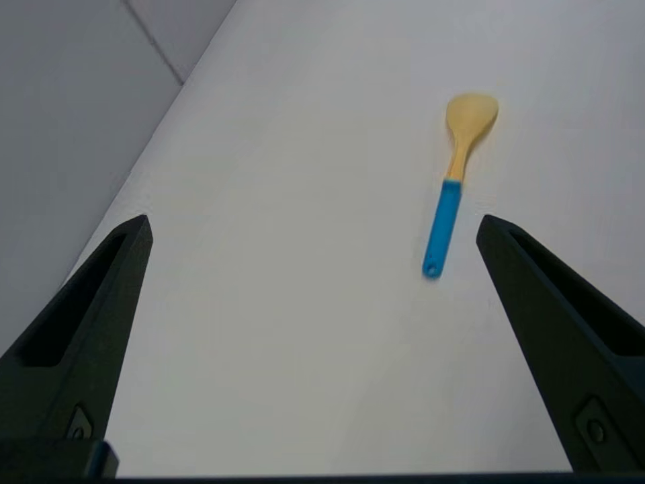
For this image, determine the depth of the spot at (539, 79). About 39.2 centimeters.
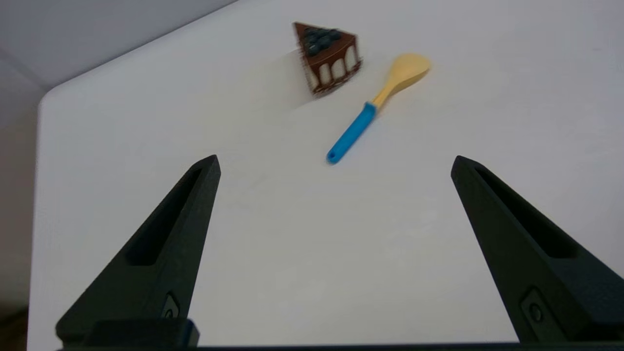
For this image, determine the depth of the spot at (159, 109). About 42.6 centimeters.
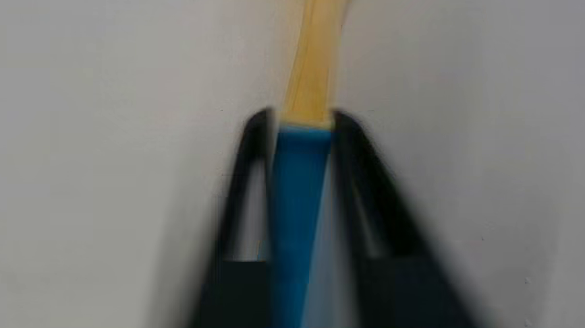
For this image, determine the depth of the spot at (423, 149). About 13.2 centimeters.
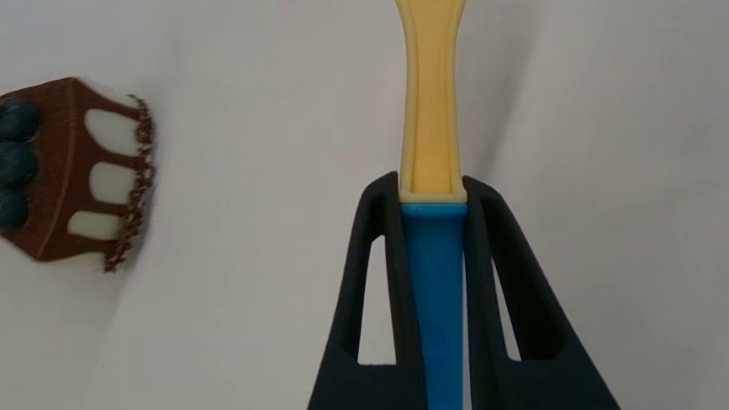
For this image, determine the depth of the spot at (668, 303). About 20.1 centimeters.
